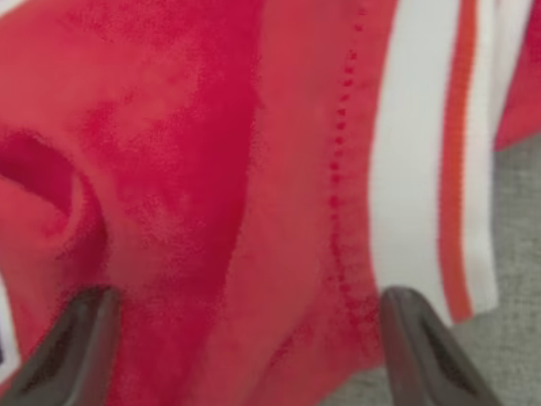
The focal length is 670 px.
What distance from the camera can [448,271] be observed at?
3.86 inches

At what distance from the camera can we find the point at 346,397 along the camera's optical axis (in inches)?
4.56

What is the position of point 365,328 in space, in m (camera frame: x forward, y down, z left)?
(0.105, 0.020, -0.015)

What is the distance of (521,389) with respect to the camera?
0.368ft

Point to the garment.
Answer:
(200, 75)

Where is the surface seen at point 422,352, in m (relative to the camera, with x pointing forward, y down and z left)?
(0.088, 0.020, -0.020)

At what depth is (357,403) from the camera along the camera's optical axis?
11.5 centimetres

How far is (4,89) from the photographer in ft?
0.30

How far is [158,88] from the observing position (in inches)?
3.55

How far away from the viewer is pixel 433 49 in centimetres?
8.8

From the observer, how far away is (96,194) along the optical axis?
0.09 m
